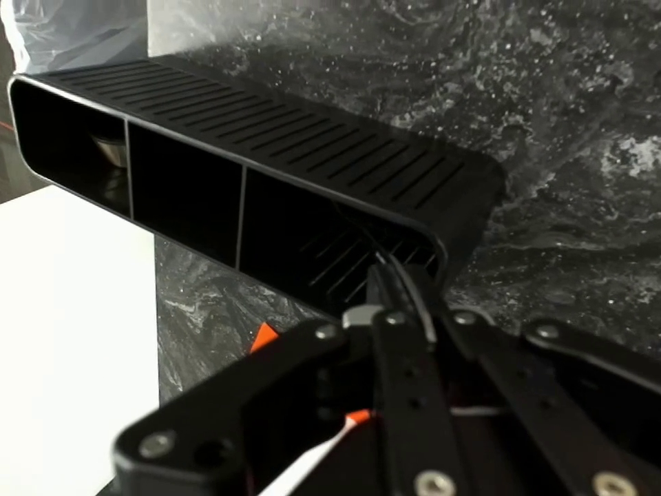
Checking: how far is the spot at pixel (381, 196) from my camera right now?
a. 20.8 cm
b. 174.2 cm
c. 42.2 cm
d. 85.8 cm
a. 20.8 cm
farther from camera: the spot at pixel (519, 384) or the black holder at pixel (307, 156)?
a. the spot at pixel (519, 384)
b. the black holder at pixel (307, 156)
b. the black holder at pixel (307, 156)
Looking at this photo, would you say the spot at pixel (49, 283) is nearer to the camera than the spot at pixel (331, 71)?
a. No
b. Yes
a. No
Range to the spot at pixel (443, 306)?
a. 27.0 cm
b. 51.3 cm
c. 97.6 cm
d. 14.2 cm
d. 14.2 cm
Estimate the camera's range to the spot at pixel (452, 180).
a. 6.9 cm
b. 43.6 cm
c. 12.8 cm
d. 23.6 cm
d. 23.6 cm
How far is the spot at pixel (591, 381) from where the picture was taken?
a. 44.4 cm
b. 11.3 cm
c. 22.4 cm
b. 11.3 cm
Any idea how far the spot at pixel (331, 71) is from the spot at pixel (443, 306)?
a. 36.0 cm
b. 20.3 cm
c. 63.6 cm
b. 20.3 cm
